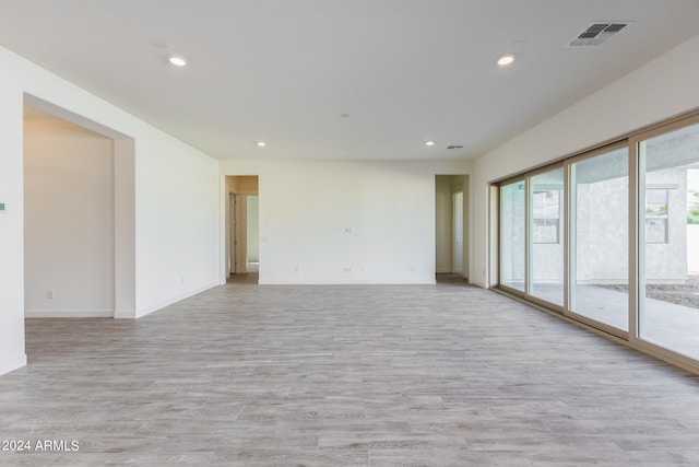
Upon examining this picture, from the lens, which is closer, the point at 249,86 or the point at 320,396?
the point at 320,396

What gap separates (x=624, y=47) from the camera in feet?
9.13

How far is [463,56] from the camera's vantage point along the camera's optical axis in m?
2.94

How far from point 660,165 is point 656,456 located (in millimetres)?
2909

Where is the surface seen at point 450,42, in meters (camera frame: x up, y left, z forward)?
(1.62, -0.86, 2.70)

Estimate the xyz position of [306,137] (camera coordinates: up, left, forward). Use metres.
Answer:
(1.69, 0.76, 5.57)

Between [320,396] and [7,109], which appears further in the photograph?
[7,109]

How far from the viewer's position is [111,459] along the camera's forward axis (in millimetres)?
1746

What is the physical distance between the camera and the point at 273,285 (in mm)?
7340

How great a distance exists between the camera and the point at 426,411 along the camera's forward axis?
7.23ft

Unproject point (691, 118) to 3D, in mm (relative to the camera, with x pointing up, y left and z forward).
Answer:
(1013, -3025, 2803)

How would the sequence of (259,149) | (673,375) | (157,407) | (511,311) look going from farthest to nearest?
(259,149) → (511,311) → (673,375) → (157,407)

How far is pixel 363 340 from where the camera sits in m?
3.65

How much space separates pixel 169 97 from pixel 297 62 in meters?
1.88

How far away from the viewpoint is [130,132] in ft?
14.8

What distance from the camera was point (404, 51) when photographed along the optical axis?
2857 mm

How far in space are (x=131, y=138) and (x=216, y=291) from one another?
132 inches

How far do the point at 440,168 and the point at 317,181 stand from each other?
2.97 meters

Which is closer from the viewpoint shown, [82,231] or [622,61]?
[622,61]

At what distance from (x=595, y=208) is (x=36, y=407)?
6.24 m

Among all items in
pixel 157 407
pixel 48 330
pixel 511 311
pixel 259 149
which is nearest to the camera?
pixel 157 407

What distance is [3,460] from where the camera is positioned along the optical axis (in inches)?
68.4

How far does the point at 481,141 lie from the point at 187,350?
228 inches
